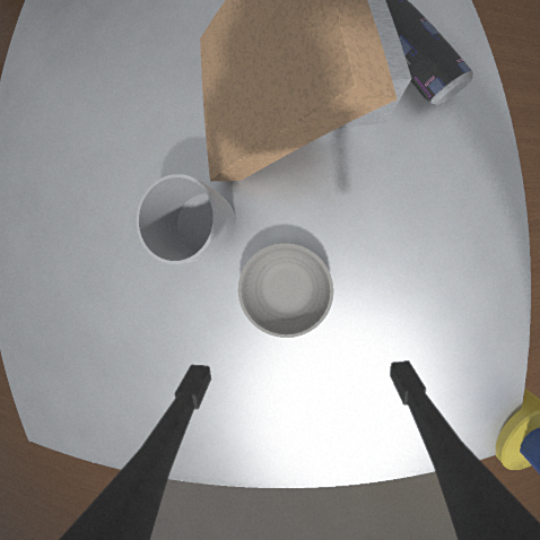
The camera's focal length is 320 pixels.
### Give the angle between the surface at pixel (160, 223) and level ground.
87 deg

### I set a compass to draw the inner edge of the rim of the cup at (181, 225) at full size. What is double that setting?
6.3 cm

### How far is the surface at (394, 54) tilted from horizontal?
0 deg

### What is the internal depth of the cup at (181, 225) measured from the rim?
6.7 cm

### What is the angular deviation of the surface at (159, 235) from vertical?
2 deg

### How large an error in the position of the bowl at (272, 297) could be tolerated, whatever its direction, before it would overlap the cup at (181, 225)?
2.5 cm

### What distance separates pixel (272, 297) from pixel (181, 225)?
11.1 cm

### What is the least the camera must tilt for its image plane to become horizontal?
10 deg

